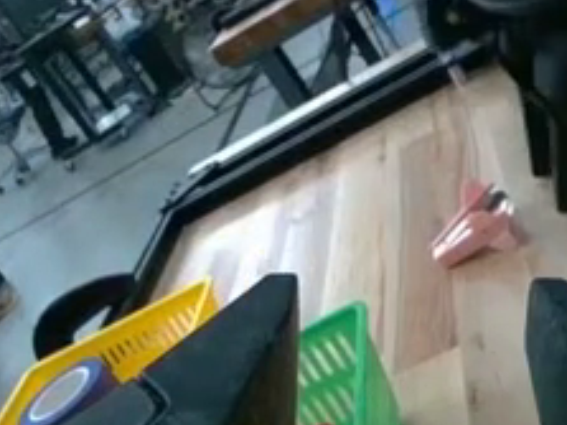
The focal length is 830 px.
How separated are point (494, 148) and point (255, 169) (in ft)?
1.011

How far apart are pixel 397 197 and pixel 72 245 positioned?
3.614 metres

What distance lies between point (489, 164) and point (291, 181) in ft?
0.836

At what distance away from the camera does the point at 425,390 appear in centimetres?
40.7

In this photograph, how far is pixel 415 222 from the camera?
22.26 inches

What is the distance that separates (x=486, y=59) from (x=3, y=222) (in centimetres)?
434.7

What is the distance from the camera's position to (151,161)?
4.401 metres

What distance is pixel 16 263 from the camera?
4264 millimetres

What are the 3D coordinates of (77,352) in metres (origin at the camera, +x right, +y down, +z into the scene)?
(-0.135, 0.092, 0.561)

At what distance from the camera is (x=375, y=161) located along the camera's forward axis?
709mm

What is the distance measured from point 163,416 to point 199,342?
0.016 m

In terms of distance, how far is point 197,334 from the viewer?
0.284 feet

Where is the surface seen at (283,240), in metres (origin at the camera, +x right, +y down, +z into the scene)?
(0.002, 0.022, 0.678)

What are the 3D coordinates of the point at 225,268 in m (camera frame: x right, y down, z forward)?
(-0.047, 0.046, 0.701)

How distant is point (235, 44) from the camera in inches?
71.28

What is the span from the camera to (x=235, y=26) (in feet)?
5.970

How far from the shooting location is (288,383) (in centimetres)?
9.4
